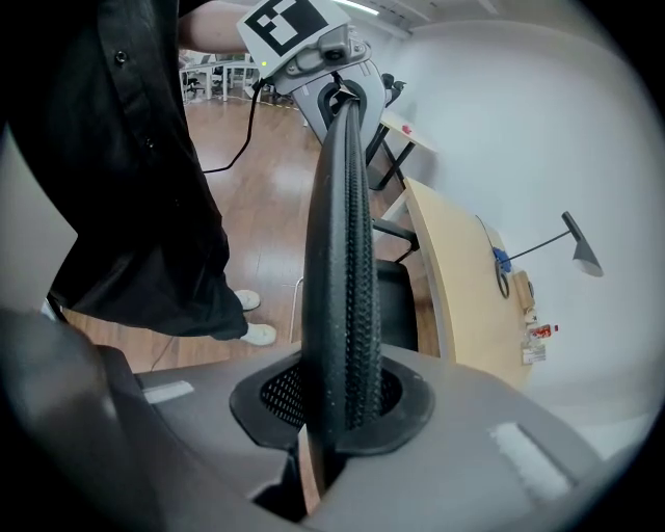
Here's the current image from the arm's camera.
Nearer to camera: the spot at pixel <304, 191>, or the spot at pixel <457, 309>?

The spot at pixel <457, 309>

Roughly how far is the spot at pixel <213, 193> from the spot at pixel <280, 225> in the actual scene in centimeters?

Roughly 67.8 centimeters

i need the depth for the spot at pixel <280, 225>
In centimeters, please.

Roughly 115.1 centimeters

